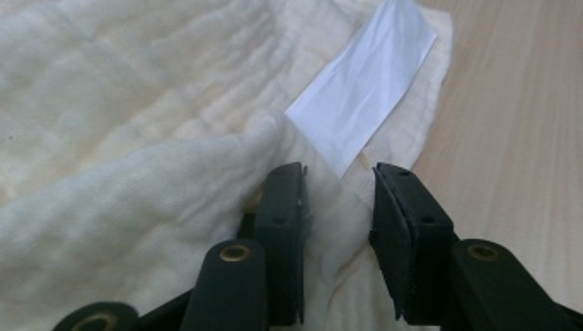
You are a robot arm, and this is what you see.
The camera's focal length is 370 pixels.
[request] Which sits further from the lens, pixel (x=46, y=244) or the smooth white label at (x=363, y=77)? Return JSON.
[reply] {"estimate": "smooth white label at (x=363, y=77)"}
[request] Which sits further from the lens, pixel (x=462, y=108) or pixel (x=82, y=123)? Return JSON.
[reply] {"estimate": "pixel (x=462, y=108)"}
[request] Camera-to-pixel (x=130, y=285) range (m)? Return JSON.
[reply] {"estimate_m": 0.085}
[request] Depth estimate for pixel (x=31, y=159), please. In m, please. Return JSON.
[reply] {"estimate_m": 0.094}
[request] Distance of pixel (x=43, y=318) from camera < 0.2 metres? Return JSON.
[reply] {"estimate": true}
